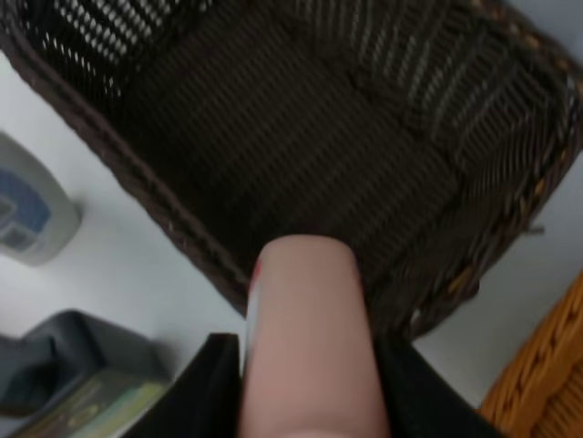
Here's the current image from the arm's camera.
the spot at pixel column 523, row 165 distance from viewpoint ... 28.1 centimetres.
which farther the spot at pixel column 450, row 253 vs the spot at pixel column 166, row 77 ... The spot at pixel column 166, row 77.
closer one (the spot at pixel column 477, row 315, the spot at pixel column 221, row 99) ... The spot at pixel column 477, row 315.
